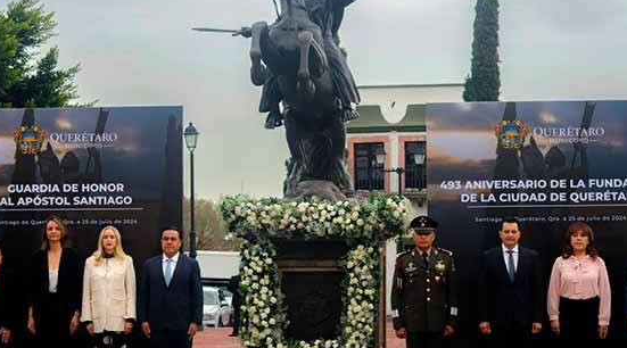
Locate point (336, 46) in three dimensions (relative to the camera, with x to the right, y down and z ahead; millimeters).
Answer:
(251, -1415, 12769)

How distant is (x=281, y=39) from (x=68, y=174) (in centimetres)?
259

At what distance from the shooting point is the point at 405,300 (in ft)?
33.3

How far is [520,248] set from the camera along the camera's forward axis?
1043 centimetres

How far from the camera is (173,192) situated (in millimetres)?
11649

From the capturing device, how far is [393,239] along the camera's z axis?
1233cm

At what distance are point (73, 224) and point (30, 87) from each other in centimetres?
1375

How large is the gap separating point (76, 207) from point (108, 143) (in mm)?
727

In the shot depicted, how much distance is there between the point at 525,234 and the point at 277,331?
8.70 ft

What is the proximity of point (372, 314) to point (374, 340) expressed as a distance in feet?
0.85

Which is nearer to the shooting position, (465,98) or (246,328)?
(246,328)

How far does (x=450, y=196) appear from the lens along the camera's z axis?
11.3 meters

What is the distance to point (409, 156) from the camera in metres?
46.3

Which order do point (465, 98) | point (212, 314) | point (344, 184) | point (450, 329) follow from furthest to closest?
point (465, 98)
point (212, 314)
point (344, 184)
point (450, 329)

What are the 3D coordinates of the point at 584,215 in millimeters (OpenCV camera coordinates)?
(2647, 406, 11315)

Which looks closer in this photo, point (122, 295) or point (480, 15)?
point (122, 295)

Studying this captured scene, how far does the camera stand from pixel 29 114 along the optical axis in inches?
470

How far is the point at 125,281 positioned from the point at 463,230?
129 inches

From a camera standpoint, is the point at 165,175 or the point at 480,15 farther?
the point at 480,15

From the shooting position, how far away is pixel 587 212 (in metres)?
11.3

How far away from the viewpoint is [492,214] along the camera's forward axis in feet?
37.1

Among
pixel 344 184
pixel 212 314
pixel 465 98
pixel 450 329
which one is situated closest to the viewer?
pixel 450 329

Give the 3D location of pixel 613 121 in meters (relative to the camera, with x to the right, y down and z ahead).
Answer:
(2.94, -0.52, 11.34)
